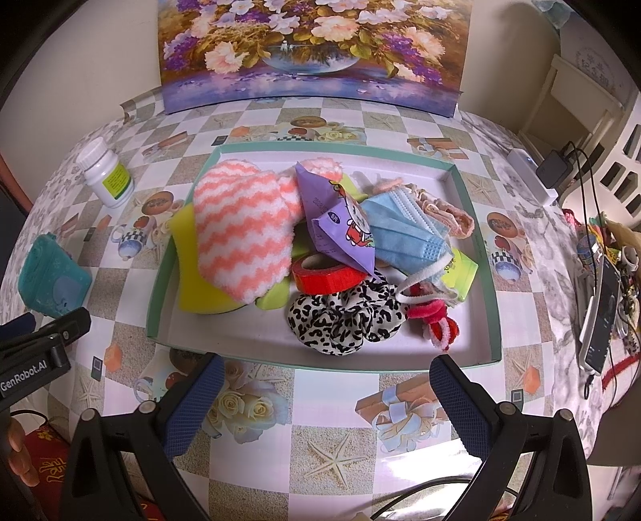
From where this photo was taken, how far away is the point at [352, 298], in centimetres? Tell me briefly. It's about 16.7 cm away.
How far off is the point at [371, 451] from whoever took this picture, in centimetres? Tell me briefly. Estimated at 15.6 cm.
Is the camera more than 12 cm away from the point at [263, 427]? Yes
Depth check: which is nearer the camera, the point at [446, 186] or the point at [375, 319]? Tell me briefly. It looks like the point at [375, 319] is nearer.
What is the depth value of the point at [332, 175], in centimetres? Tell me briefly. That's 20.8 cm.
Give an estimate of the distance between the point at [371, 451] and the point at [446, 186]. I need it in centimetres. Tell me briefly. Around 29.6 cm, point to point.
Next, the distance between the point at [375, 319] and the point at [263, 427]. I need it in centimetres. Tell me briefly. Approximately 12.1 cm.
